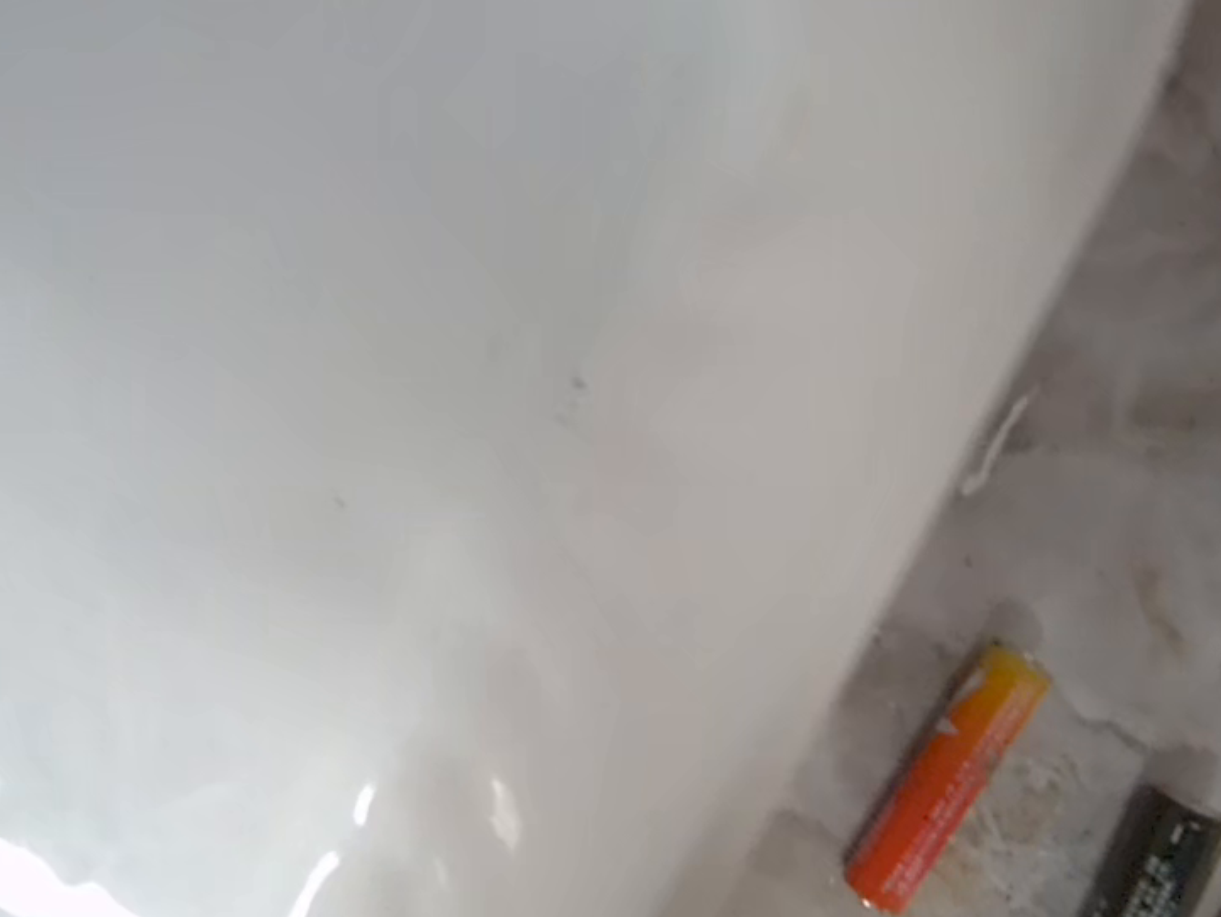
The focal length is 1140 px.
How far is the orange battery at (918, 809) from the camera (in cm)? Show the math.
Physical size ≈ 4.2 cm
Edges: (861, 898), (1022, 653)
Size in pixels = √((1022 − 861)² + (898 − 653)²) = 293 px
Depth = focal length × physical size ÷ size in pixels = 1140 × 4.2 ÷ 293 = 16.3 cm
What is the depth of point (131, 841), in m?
0.152
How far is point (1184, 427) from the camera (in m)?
0.175
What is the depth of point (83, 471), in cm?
13.9
